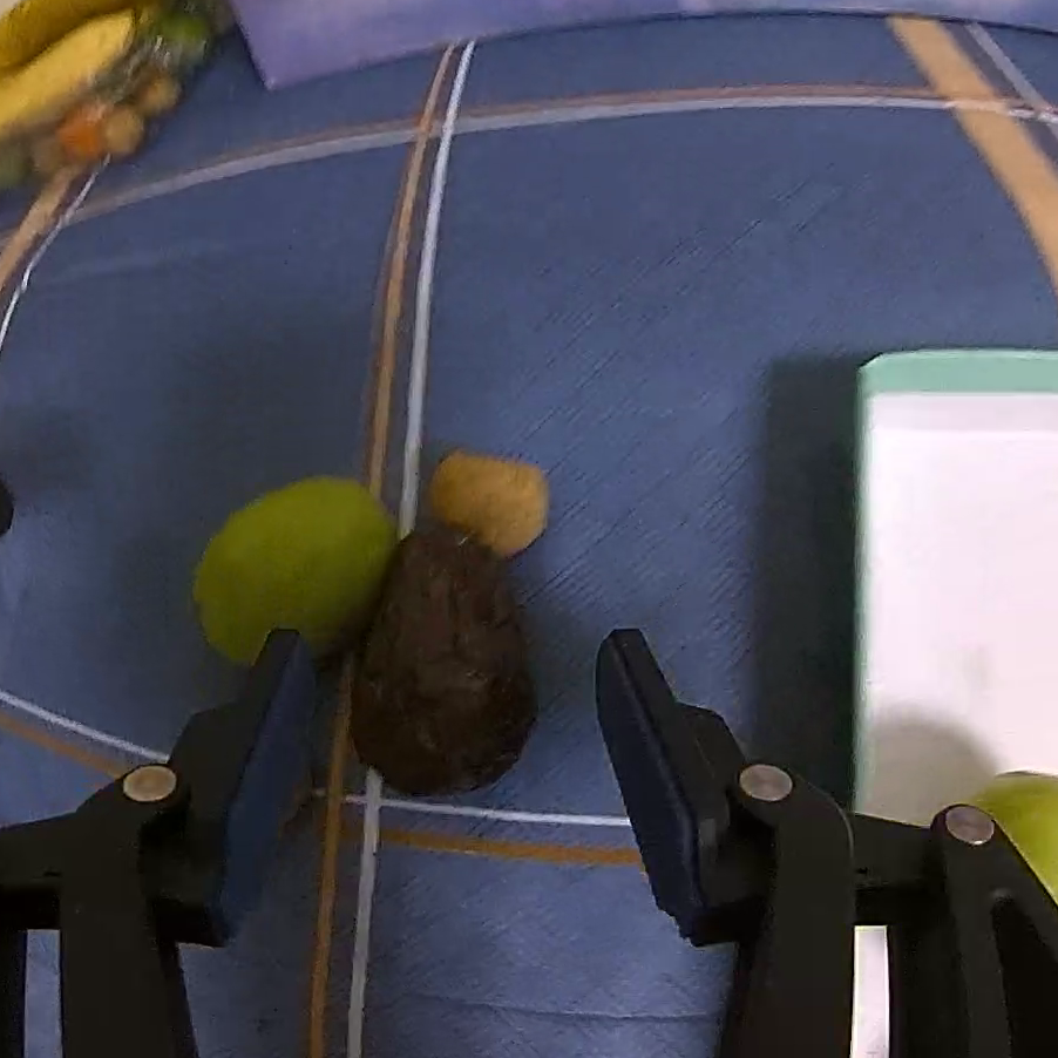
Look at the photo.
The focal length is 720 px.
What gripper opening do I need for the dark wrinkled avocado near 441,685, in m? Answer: 0.036 meters
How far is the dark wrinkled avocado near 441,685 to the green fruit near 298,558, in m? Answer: 0.042 meters
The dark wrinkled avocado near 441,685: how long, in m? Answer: 0.051 meters
